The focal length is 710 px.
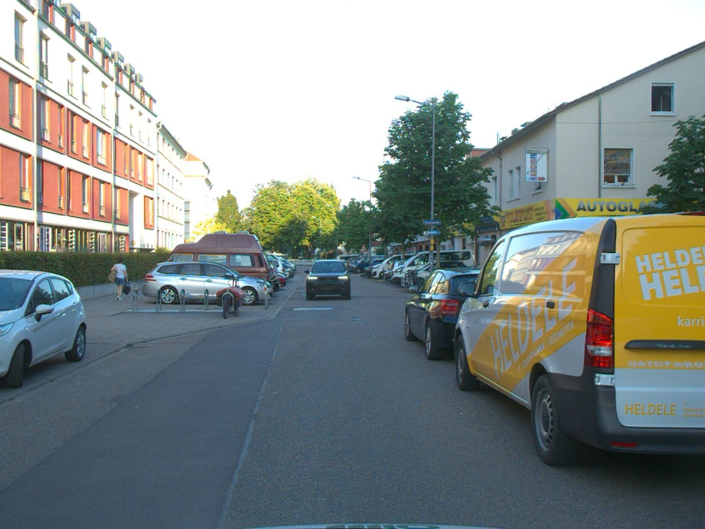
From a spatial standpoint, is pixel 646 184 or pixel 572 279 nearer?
pixel 572 279

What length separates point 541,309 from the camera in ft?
19.0

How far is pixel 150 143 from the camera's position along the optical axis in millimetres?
65463

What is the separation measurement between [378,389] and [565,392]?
3599 millimetres

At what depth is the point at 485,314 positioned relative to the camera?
25.2 ft

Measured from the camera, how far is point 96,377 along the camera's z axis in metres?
10.4

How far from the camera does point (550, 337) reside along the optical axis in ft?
18.3

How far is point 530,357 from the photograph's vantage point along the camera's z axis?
19.9 ft

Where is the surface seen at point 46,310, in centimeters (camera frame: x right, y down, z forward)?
(-435, 62, 1008)

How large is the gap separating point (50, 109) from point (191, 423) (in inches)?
1525

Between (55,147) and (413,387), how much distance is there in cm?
3826

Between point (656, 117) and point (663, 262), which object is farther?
point (656, 117)

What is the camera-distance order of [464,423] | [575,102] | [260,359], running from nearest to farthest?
1. [464,423]
2. [260,359]
3. [575,102]

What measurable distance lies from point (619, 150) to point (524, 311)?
97.5 feet

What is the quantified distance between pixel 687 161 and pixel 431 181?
40.6 feet

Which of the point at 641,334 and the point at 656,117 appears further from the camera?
the point at 656,117

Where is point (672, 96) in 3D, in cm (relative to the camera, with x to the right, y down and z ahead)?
(1494, -747, 3334)

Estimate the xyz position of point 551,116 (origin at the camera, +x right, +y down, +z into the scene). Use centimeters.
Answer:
(919, -653, 3295)

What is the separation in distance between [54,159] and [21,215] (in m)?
5.82

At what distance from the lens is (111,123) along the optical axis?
52428 millimetres

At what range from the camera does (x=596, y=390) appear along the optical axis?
4.74 metres

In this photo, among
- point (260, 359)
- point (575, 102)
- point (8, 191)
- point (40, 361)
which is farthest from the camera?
point (8, 191)

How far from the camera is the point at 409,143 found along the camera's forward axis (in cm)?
3514
